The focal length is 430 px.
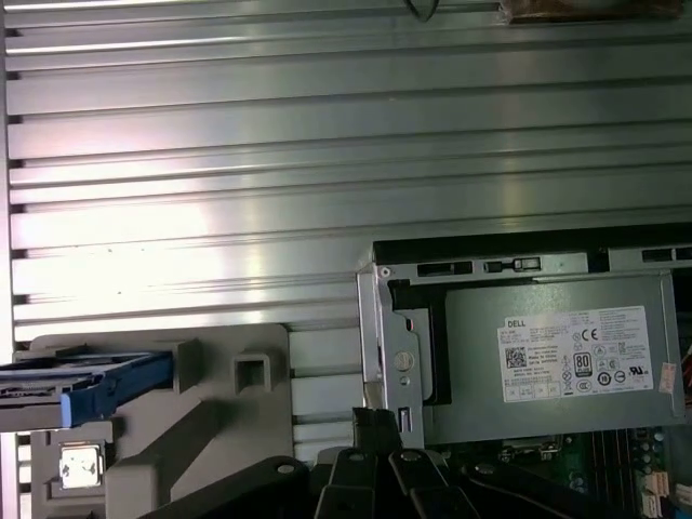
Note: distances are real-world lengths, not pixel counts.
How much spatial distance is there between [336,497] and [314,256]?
290 mm

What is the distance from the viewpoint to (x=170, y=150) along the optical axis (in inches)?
14.77

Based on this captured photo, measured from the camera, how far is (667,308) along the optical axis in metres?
0.216

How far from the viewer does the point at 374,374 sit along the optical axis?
1.155ft

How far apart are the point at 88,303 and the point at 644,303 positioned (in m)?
0.405

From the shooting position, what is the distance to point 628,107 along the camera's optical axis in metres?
0.386

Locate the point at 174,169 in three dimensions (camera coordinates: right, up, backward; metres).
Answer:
(-0.151, 0.085, -0.374)

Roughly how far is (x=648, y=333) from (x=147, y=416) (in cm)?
35.9

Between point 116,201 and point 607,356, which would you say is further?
point 116,201

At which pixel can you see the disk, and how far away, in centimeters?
[81, 390], 21.0 centimeters

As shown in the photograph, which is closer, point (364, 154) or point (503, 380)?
point (503, 380)

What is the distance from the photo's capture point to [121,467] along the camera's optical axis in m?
0.221

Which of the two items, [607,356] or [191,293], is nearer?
[607,356]

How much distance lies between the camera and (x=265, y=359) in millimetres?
323

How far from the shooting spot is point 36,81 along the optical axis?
1.232ft

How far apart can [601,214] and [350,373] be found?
10.43 inches

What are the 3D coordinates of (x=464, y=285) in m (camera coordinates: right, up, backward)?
(0.058, -0.010, -0.210)

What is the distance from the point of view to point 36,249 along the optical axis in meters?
0.368
